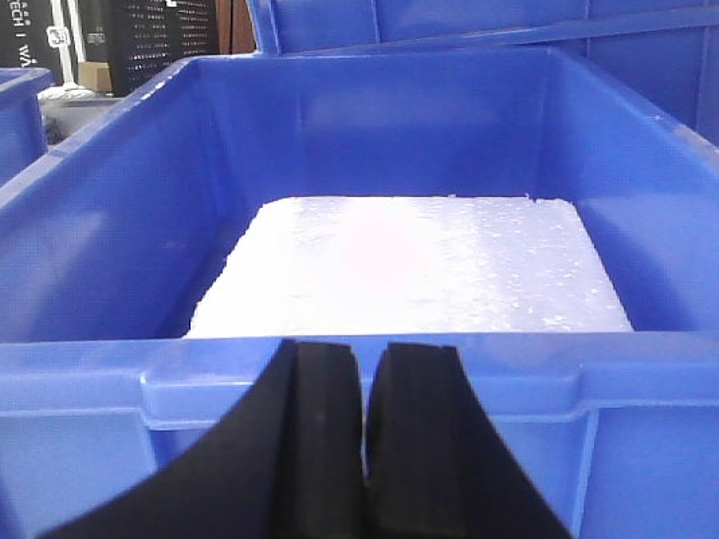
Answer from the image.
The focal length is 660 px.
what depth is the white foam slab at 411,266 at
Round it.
It's roughly 42 cm from the lens.

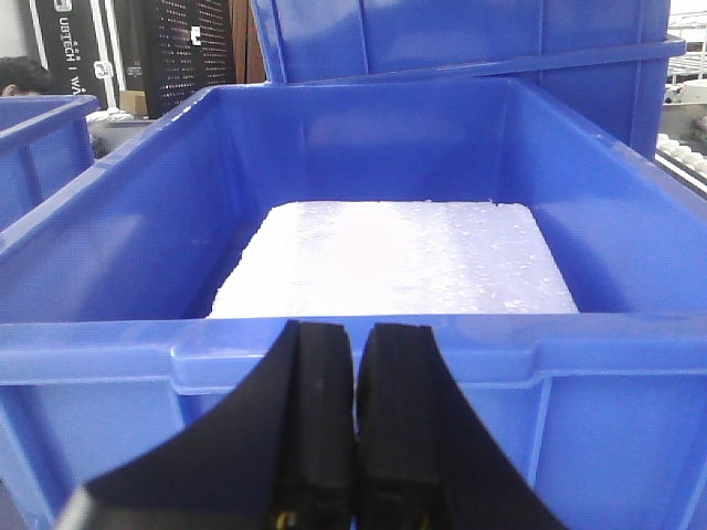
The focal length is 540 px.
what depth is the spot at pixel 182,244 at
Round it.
It's roughly 47 cm from the lens.

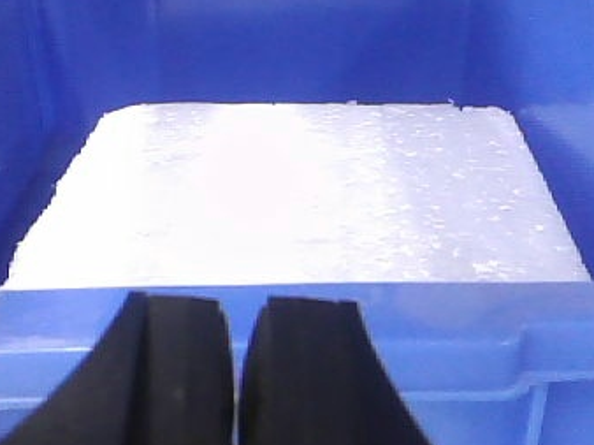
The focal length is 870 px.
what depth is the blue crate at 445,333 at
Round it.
It's roughly 18 cm from the lens.

